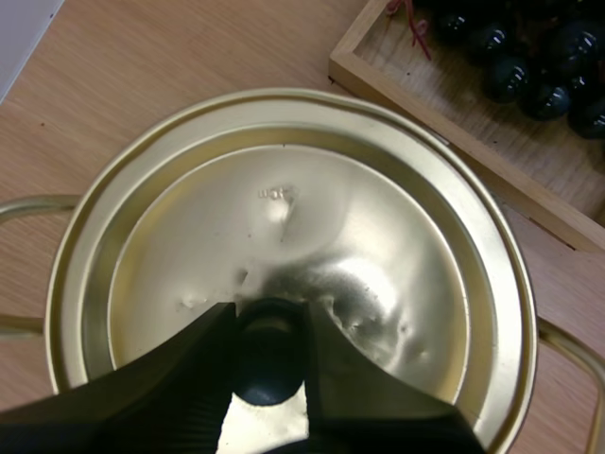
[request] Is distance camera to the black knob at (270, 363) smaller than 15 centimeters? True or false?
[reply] true
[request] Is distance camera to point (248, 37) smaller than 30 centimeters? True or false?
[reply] true
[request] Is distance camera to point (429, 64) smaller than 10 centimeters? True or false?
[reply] false
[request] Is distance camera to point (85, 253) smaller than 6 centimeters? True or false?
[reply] false
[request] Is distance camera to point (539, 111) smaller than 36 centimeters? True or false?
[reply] true
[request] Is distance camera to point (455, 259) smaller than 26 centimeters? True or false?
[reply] true
